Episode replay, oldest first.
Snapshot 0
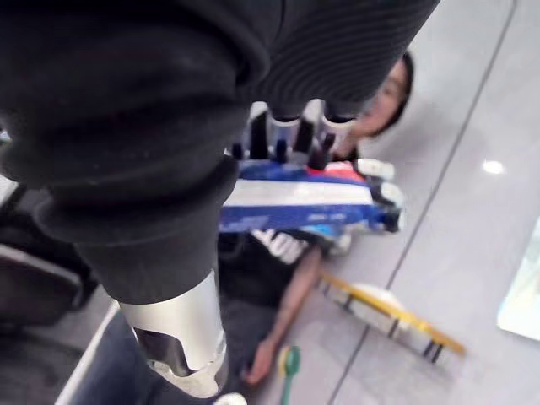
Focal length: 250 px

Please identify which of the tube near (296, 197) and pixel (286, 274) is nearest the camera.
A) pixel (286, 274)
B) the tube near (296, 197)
B
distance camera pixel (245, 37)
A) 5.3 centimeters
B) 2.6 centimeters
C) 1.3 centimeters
A
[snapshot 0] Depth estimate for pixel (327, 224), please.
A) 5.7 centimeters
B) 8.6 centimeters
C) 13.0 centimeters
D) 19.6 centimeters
D
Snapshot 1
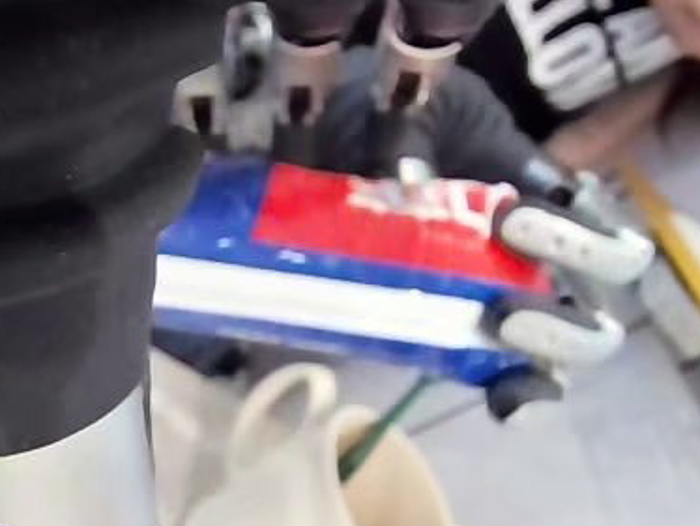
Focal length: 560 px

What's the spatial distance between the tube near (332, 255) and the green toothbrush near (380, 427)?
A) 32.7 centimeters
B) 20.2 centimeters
B
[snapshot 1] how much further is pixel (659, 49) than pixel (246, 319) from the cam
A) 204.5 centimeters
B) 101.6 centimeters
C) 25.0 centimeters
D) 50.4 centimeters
D
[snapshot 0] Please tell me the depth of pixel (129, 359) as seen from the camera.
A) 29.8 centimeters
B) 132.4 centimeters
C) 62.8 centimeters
C
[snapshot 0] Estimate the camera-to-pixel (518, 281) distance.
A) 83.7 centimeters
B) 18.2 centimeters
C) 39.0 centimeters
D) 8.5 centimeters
C
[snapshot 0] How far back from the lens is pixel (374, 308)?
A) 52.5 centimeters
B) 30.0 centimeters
A
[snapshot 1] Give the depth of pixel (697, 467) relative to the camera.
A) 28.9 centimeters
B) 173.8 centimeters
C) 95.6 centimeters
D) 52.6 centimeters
D
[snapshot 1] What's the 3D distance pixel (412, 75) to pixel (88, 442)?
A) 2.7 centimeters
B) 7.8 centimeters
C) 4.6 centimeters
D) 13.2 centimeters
D
